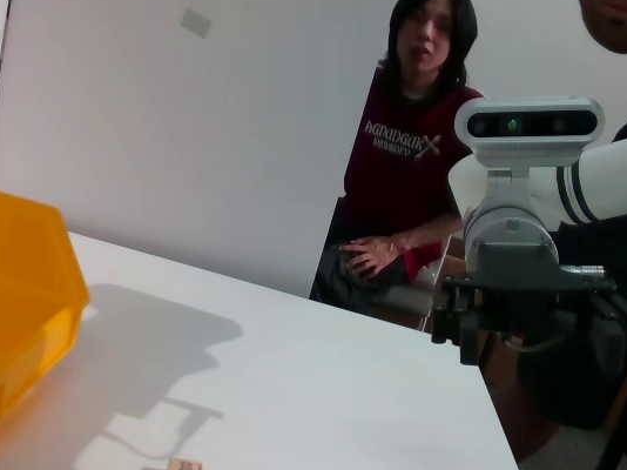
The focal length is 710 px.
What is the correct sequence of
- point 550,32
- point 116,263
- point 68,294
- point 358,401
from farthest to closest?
point 550,32, point 116,263, point 358,401, point 68,294

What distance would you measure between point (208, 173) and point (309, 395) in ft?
1.098

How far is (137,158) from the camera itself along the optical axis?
2.758ft

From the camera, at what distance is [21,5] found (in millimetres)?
786

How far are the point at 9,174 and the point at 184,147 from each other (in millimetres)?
203

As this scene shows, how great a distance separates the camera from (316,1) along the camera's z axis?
795mm

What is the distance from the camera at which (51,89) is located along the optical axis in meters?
0.814

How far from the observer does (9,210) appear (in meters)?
0.521

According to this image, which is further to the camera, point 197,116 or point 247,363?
point 197,116

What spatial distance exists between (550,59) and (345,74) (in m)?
2.191

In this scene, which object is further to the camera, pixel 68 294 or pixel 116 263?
pixel 116 263

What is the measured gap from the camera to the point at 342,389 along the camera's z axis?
647 millimetres

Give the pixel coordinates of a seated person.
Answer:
(410, 152)

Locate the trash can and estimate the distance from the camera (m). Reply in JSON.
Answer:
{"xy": [5, 315], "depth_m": 0.524}

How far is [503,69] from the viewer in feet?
9.131

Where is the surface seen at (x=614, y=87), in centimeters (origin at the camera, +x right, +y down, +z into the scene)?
(116.8, -57.2, 279.2)

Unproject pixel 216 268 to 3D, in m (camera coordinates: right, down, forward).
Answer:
(-0.120, 0.041, 0.884)

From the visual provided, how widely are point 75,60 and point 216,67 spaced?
0.505 feet

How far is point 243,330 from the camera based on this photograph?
0.715 m
